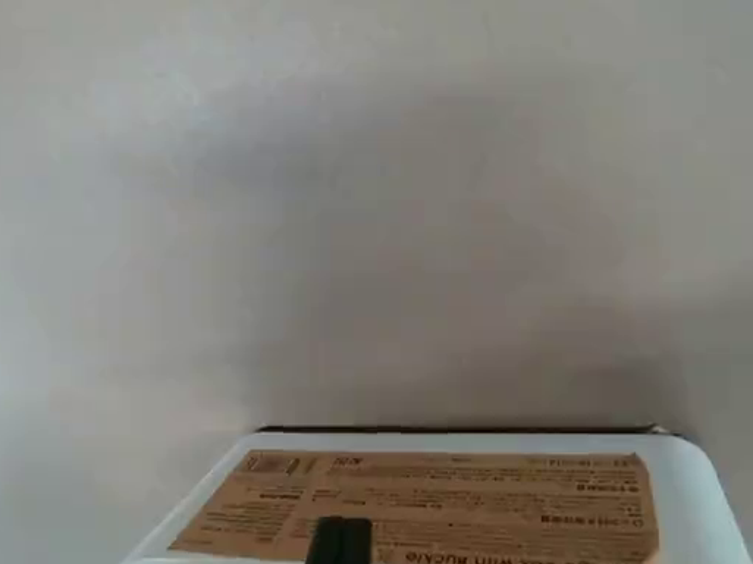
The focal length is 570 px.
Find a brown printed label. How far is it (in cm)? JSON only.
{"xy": [564, 520], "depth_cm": 16.8}
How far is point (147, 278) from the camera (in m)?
0.246
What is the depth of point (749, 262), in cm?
17.4
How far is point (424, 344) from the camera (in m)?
0.221
